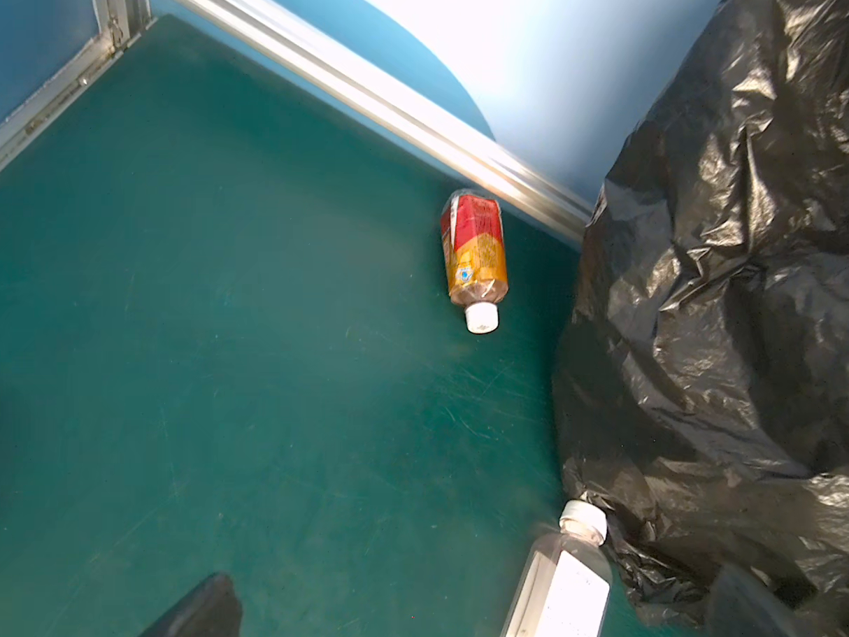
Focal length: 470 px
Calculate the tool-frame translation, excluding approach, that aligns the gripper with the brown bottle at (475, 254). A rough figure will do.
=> right by 1 centimeter, then down by 7 centimeters
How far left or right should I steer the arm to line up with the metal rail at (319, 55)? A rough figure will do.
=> left by 13 centimeters
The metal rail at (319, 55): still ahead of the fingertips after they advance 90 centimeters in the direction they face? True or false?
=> false
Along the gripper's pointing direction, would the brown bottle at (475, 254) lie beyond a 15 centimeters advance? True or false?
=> true
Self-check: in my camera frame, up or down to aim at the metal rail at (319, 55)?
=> up
